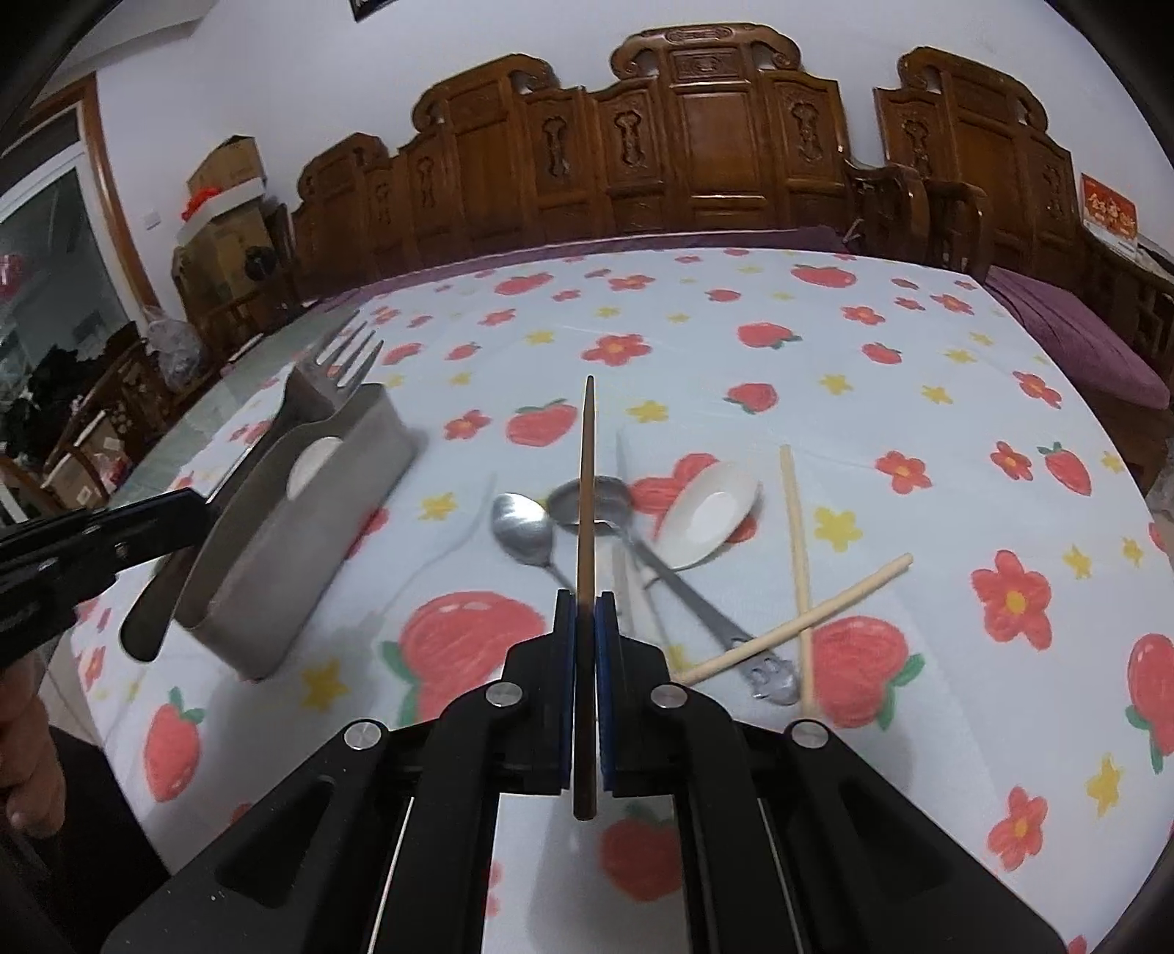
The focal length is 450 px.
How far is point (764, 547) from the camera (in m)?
0.20
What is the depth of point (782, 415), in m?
0.26
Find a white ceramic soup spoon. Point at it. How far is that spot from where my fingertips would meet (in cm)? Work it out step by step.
Where the fingertips would meet: pixel (588, 619), depth ≈ 12.9 cm
White ceramic soup spoon: pixel (711, 514), depth ≈ 20.3 cm
Ahead = object depth - fingertip depth = 20.3 - 12.9 = 7.4 cm
Right of the fingertips ≈ 5.7 cm
Down from the fingertips ≈ -2.8 cm
Straight-line distance = √(ahead² + right² + down²) = √(7.4² + 5.7² + (-2.8)²) = 9.8 cm
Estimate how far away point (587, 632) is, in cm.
11.3
